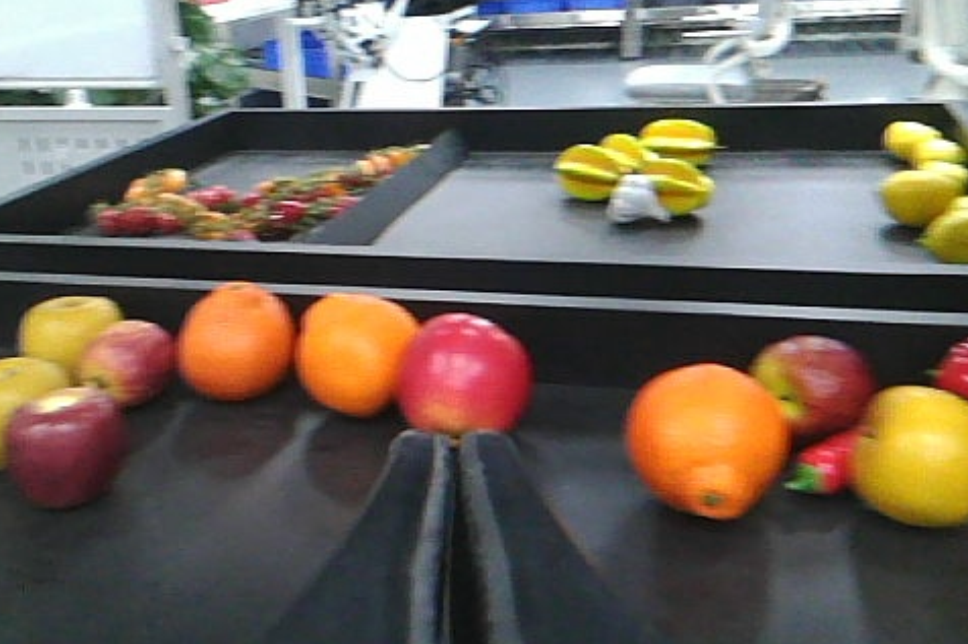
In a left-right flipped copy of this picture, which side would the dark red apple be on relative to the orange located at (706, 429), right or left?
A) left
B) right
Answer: B
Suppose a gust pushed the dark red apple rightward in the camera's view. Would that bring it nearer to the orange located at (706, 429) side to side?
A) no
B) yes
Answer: B
